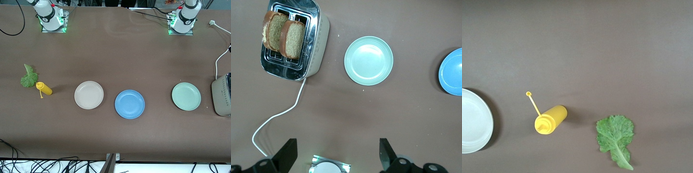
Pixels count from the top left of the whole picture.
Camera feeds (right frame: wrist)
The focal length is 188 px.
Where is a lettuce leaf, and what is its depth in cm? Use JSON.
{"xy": [615, 134], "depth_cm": 54.7}
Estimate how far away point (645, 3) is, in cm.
50.3
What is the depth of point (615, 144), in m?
0.550
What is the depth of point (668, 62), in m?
0.531
